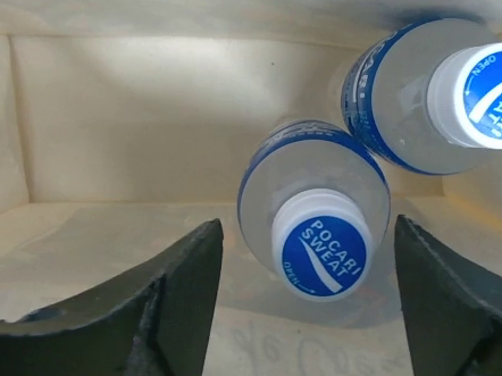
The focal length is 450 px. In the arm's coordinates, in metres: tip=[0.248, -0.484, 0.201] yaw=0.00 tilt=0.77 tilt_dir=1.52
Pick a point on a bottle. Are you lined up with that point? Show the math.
Bottle: at (314, 205)
Spot straight below the gripper: (306, 231)
Error right in the image ≈ 0.001 m
Error up in the image ≈ 0.013 m
Image right, in the arm's axes = (cos(yaw), sin(yaw)) = (cos(0.00), sin(0.00)) = (1.000, 0.000)
Image up, in the arm's axes = (-sin(yaw), cos(yaw)) = (0.000, 1.000)
Move = error right · image right + error up · image up = 0.001 · (1.000, 0.000) + 0.013 · (0.000, 1.000) = (0.001, 0.013) m
New position = tip + move = (0.248, -0.484) + (0.001, 0.013) = (0.249, -0.471) m
Distance to move = √(0.001² + 0.013²) = 0.013 m
Lined up (within 0.02 m)? 0.013 < 0.02, so yes
